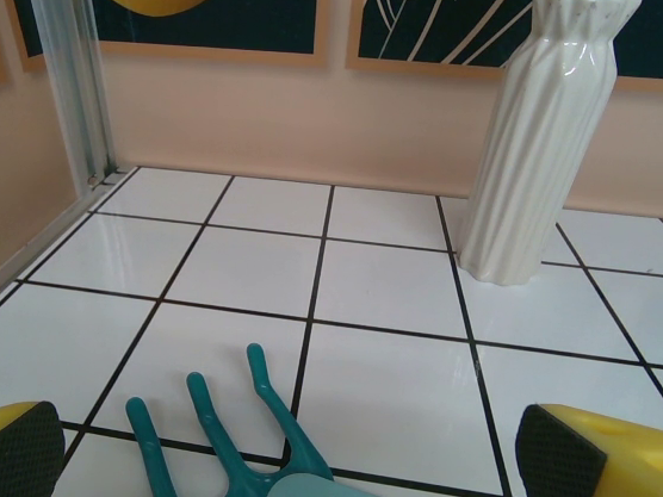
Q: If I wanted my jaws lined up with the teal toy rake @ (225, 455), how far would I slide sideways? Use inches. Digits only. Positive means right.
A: -1.1
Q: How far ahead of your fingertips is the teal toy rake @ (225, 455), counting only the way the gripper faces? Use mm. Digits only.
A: 82
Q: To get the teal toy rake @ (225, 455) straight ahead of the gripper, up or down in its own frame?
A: down
